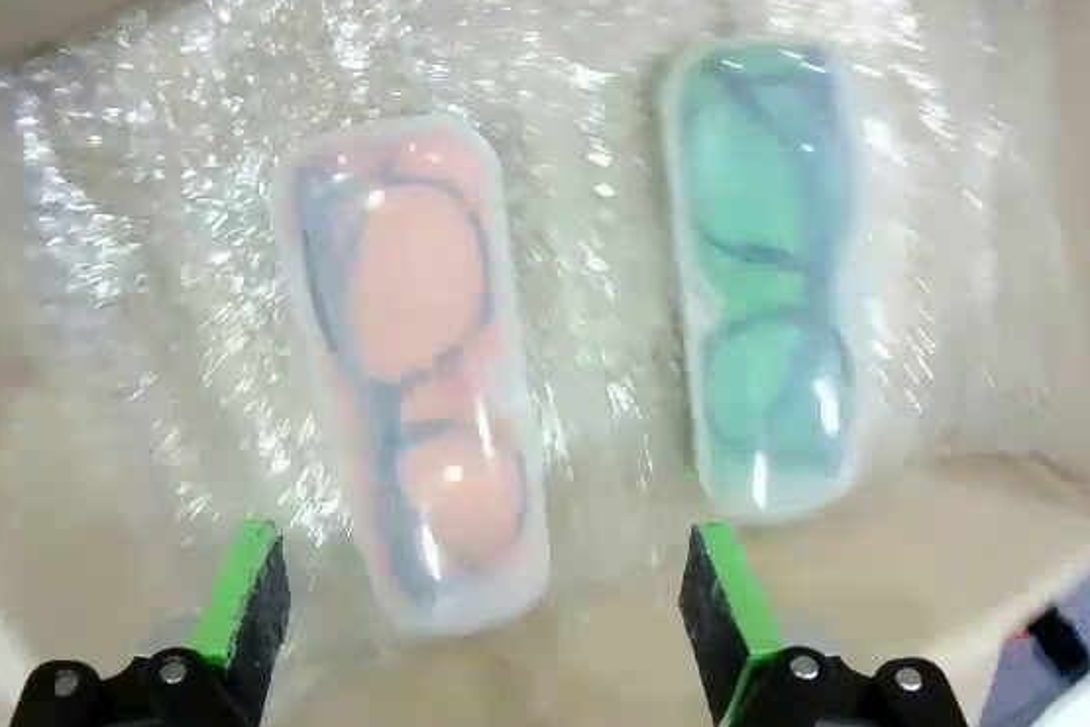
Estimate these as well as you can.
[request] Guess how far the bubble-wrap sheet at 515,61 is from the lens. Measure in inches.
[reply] 7.5 inches
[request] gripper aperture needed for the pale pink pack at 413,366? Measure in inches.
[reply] 2.6 inches
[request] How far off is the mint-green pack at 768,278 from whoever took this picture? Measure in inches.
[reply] 8.0 inches
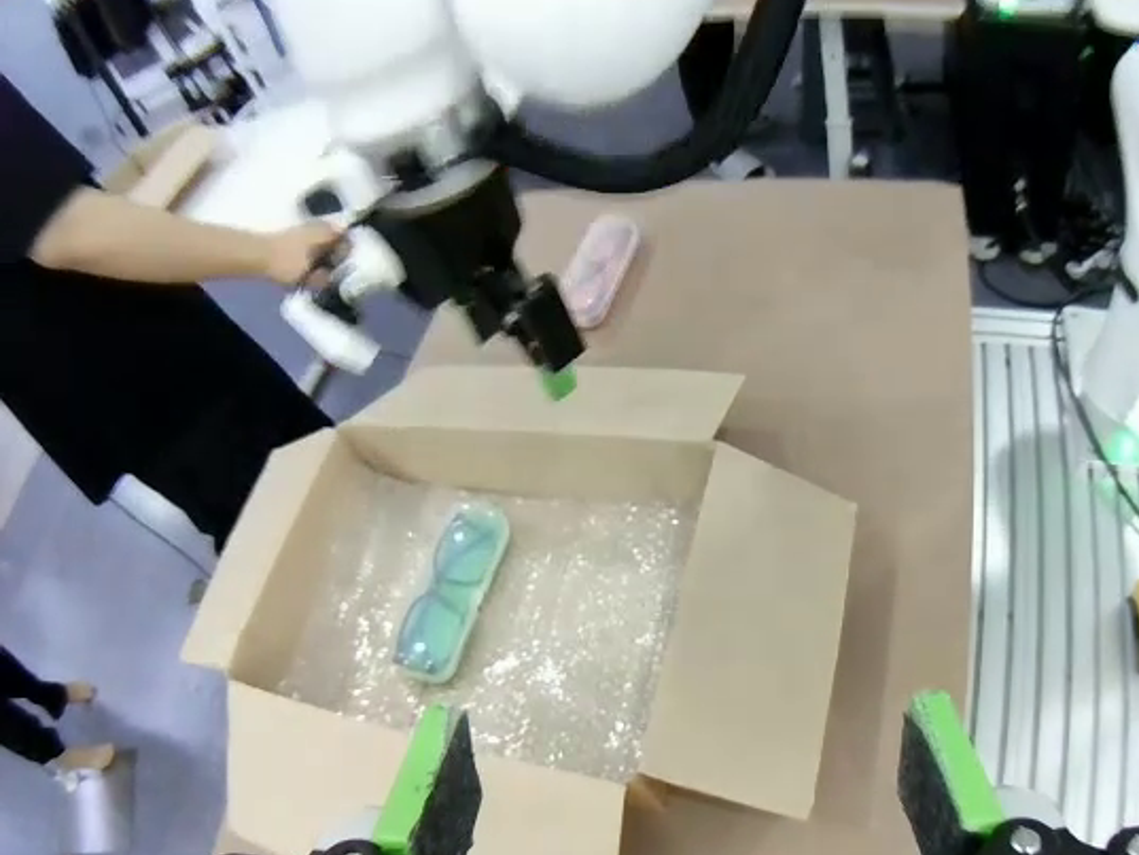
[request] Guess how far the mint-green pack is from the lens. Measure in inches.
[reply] 24.3 inches
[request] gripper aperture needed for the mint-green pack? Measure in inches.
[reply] 2.0 inches
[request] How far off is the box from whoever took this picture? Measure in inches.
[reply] 19.6 inches
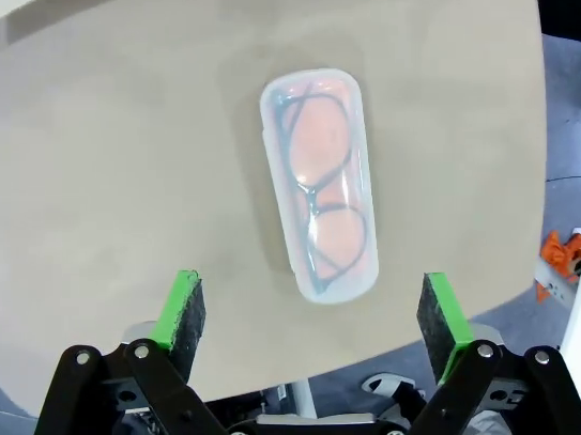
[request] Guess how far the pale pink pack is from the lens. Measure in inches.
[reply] 10.5 inches
